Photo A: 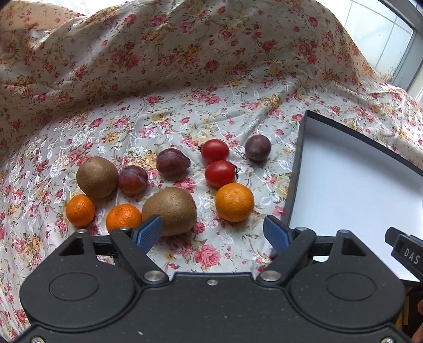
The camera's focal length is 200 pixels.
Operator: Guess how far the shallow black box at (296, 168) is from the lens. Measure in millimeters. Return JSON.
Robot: {"result_mm": 219}
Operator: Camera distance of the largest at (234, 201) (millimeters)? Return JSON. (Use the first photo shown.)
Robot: {"result_mm": 193}
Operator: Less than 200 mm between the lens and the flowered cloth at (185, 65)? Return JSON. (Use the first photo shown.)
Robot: {"result": false}
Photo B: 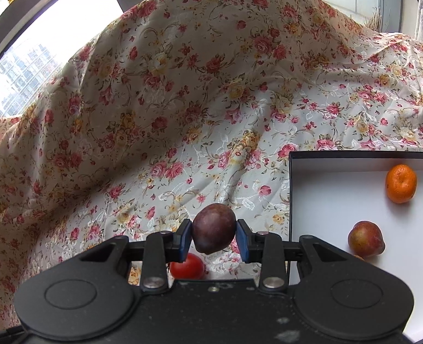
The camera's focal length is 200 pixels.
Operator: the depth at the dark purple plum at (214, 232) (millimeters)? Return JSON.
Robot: {"result_mm": 117}
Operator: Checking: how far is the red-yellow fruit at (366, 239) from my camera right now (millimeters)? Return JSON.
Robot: {"result_mm": 137}
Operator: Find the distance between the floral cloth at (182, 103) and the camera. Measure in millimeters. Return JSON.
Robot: {"result_mm": 282}
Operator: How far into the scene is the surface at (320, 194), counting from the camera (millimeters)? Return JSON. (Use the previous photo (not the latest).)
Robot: {"result_mm": 233}
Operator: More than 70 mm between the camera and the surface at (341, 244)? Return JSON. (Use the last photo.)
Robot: {"result": true}
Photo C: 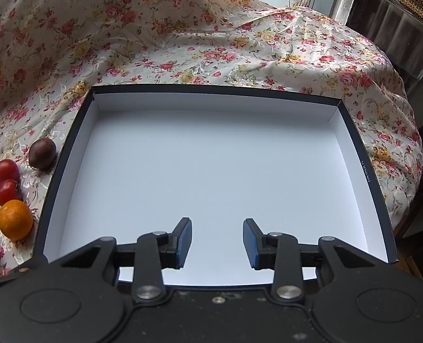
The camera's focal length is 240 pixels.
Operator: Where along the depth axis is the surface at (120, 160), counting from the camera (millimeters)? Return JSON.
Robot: {"result_mm": 247}
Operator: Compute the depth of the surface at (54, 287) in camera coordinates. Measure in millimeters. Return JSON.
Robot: {"result_mm": 50}
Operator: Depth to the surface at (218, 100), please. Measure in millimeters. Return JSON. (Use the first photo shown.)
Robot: {"result_mm": 331}
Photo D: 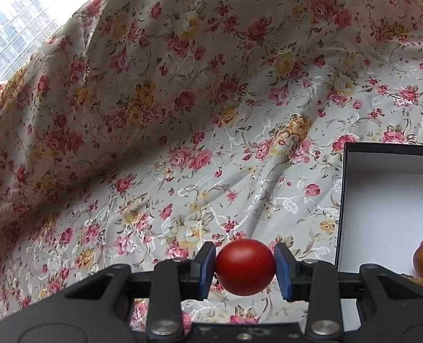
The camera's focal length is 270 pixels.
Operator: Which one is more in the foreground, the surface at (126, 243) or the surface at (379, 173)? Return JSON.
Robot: {"result": "surface at (379, 173)"}
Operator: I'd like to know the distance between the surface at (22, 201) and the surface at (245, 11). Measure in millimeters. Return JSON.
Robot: {"result_mm": 394}
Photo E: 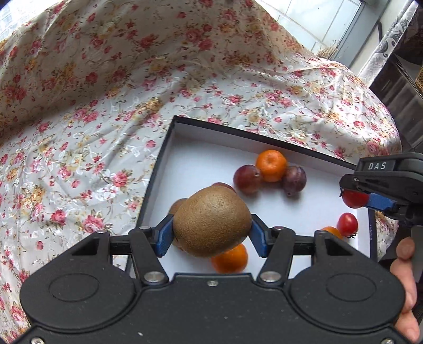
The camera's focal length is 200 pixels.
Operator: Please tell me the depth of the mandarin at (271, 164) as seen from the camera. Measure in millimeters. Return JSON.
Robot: {"result_mm": 241}
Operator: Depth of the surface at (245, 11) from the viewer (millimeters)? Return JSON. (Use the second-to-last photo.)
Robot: {"result_mm": 255}
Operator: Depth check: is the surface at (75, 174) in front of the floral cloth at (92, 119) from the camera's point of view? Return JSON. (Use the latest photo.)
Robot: {"result": true}
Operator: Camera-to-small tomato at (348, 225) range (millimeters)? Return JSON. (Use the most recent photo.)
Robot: {"result_mm": 226}
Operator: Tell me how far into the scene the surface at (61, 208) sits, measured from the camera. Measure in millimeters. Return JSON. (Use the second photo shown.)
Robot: {"result_mm": 330}
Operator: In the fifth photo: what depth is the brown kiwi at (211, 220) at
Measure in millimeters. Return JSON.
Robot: {"result_mm": 121}
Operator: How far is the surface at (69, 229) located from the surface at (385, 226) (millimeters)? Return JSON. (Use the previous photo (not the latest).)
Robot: {"result_mm": 368}
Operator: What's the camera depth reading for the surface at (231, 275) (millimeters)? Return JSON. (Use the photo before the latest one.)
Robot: {"result_mm": 119}
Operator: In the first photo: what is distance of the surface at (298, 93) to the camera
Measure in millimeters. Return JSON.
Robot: {"result_mm": 355}
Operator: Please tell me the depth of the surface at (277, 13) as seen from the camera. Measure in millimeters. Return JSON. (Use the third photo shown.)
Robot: {"result_mm": 434}
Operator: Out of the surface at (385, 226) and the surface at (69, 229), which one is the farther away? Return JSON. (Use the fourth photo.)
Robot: {"result": "surface at (69, 229)"}
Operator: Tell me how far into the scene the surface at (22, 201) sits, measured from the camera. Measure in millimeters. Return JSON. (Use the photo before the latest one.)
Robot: {"result_mm": 342}
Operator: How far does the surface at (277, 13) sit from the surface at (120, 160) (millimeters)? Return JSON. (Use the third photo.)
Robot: {"result_mm": 458}
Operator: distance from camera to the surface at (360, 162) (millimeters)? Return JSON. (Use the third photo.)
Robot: {"result_mm": 235}
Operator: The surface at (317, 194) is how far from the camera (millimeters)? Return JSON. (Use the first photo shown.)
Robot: {"result_mm": 233}
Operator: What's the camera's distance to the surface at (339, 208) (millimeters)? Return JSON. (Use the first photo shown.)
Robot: {"result_mm": 222}
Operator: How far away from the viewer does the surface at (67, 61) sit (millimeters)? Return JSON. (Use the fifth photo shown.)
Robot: {"result_mm": 221}
